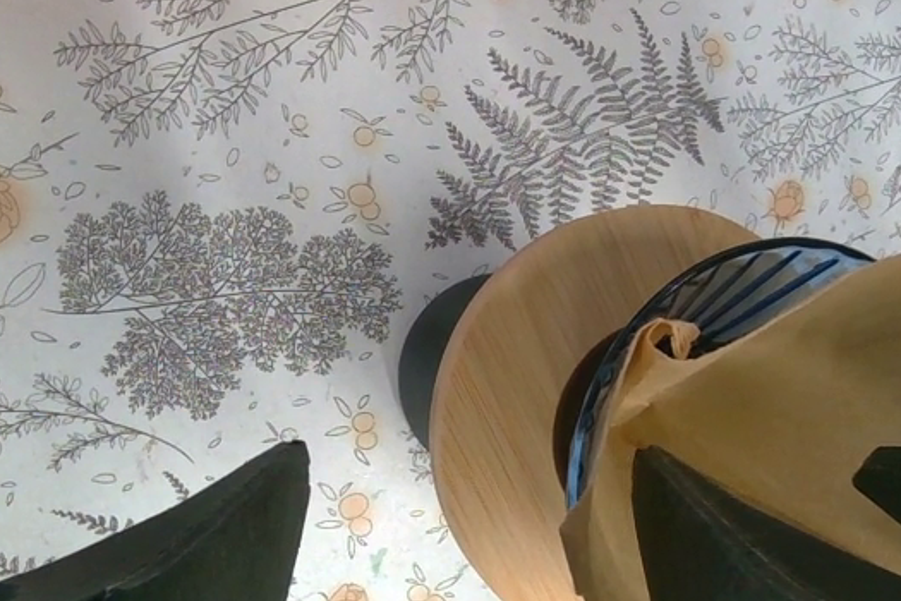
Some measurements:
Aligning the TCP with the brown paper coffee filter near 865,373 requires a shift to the right.
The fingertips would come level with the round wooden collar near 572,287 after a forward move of 5.1 cm.
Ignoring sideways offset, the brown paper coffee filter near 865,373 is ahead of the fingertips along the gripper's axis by 0.5 cm.
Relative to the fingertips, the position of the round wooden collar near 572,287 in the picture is higher.
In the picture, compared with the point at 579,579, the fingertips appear higher.
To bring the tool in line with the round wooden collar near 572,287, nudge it right.
